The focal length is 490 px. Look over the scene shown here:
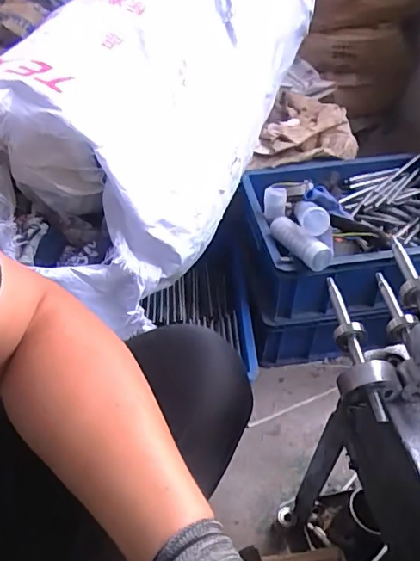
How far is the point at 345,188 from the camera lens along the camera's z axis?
1082mm

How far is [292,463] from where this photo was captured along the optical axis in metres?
0.886

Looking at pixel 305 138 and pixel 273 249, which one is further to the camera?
pixel 305 138

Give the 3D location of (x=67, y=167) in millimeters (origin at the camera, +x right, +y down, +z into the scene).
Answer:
(-206, -162, 713)

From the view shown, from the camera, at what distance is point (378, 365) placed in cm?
44.3

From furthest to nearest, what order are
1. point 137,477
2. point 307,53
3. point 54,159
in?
point 307,53 > point 54,159 > point 137,477

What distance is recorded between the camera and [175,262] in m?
0.777

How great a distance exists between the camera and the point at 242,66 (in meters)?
0.859

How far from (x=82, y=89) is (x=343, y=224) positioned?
49.4 cm

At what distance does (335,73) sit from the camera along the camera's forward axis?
5.218 ft

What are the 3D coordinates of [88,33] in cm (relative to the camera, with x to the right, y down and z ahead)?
(-19.2, -38.7, 79.0)

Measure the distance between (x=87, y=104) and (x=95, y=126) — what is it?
0.125 ft

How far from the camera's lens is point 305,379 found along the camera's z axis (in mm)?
1011

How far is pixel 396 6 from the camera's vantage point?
4.644 feet

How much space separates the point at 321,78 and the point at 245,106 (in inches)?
29.05

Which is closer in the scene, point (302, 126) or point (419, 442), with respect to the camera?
point (419, 442)

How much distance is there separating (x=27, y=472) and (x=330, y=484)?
53.3 cm

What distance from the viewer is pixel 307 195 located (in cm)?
90.3

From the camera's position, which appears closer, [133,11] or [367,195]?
[133,11]

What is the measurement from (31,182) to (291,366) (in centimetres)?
62.1

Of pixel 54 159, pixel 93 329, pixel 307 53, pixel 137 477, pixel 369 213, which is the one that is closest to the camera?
pixel 137 477

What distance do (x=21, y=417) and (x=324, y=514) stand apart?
0.616m

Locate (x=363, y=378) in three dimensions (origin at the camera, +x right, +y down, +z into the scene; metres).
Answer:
(0.136, 0.087, 0.441)
